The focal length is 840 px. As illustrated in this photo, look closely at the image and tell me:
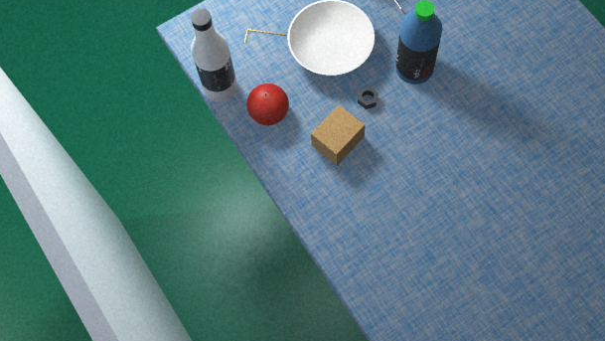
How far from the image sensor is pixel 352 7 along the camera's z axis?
1471 millimetres

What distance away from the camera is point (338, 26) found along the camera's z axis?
1497 mm

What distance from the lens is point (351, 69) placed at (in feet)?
4.669

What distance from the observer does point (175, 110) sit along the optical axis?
2.239m

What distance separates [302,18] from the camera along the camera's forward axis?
147.7 centimetres

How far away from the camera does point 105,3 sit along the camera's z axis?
7.777 ft

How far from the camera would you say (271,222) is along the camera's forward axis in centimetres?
211.5

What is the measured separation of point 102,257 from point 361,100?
534mm

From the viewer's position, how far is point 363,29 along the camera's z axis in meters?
1.473

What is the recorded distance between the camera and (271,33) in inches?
59.19

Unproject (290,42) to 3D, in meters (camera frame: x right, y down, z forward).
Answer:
(-0.021, -0.223, 1.451)

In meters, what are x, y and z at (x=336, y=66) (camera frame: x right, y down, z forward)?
(0.060, -0.184, 1.471)

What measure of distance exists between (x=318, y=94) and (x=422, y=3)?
263mm

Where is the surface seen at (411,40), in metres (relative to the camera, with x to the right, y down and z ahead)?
(0.175, -0.209, 1.331)
